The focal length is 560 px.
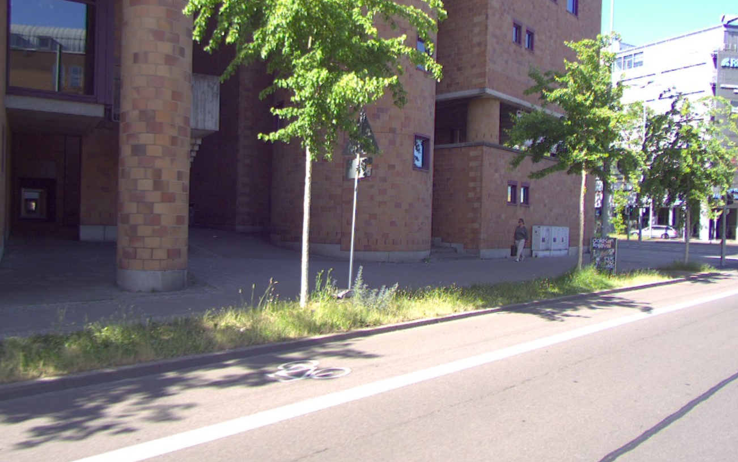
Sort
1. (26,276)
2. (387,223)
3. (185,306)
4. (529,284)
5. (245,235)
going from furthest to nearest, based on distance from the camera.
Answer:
1. (245,235)
2. (387,223)
3. (529,284)
4. (26,276)
5. (185,306)

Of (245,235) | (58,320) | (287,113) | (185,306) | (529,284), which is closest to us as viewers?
(58,320)

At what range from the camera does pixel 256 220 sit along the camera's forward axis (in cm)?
2416

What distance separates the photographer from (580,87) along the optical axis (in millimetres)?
16353

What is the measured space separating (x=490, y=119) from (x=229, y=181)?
11393 mm

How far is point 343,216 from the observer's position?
18.6m

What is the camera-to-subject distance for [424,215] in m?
19.9

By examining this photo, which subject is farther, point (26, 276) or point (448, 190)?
point (448, 190)

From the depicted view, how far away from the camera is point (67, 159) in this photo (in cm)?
2357

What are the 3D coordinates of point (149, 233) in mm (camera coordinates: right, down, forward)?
(-3929, 45, 9664)

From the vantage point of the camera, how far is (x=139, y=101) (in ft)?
31.4

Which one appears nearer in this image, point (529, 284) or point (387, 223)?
point (529, 284)

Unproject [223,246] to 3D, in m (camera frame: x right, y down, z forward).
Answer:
(-4.79, 0.48, 18.02)

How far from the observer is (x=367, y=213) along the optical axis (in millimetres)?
18634

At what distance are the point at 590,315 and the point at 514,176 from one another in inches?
592

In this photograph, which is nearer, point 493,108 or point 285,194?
point 285,194

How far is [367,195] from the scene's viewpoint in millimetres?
18626

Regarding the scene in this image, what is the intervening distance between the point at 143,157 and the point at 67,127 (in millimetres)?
7495

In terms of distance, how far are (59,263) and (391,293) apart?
734 centimetres

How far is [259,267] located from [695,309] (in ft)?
29.9

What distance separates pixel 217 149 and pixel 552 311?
19.2m

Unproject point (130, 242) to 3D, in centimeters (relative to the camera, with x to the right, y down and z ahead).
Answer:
(-429, 20, 967)

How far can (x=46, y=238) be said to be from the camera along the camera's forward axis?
16.1 meters
